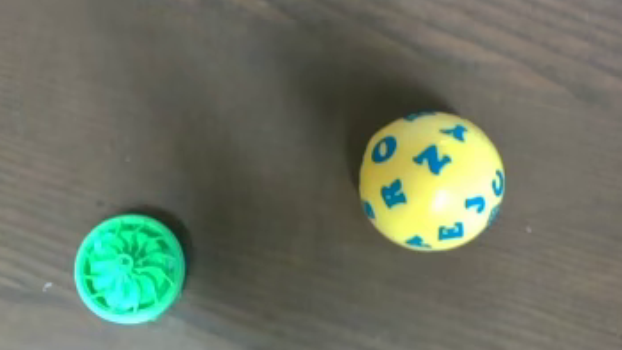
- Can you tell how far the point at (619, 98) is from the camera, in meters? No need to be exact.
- 0.35m
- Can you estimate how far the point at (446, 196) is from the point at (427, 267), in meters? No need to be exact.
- 0.07m
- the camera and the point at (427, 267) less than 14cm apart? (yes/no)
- No
